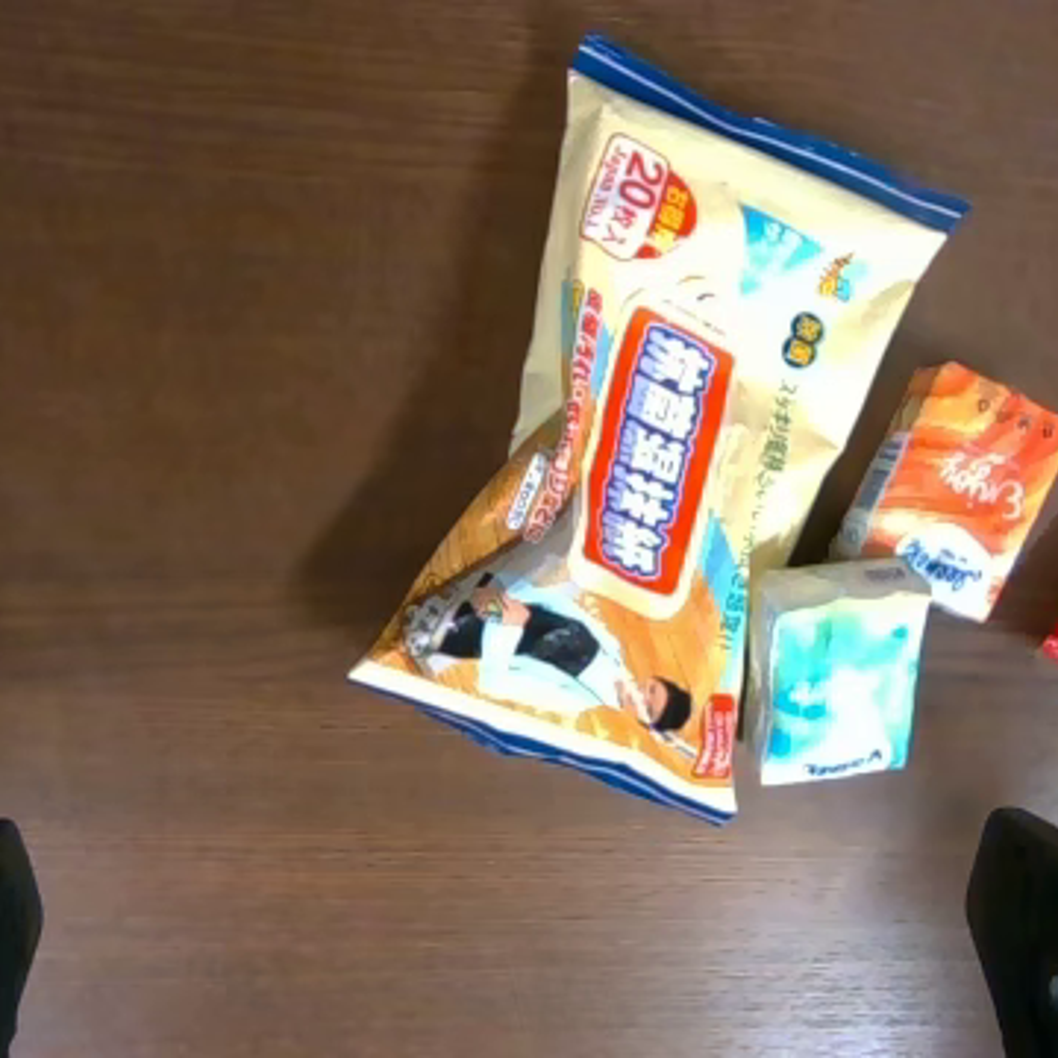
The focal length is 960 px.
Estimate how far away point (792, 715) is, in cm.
31.0
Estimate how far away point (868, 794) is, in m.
0.355
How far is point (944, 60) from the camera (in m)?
0.333
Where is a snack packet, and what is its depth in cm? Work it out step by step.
Pixel: (671, 530)
Opposite edges: (532, 753), (772, 127)
Size in pixels = √((772 - 532)² + (753 - 127)²) = 670 px
Real size ≈ 21.6 cm
Depth = focal length × real size / size in pixels = 960 × 21.6 / 670 = 30.9 cm
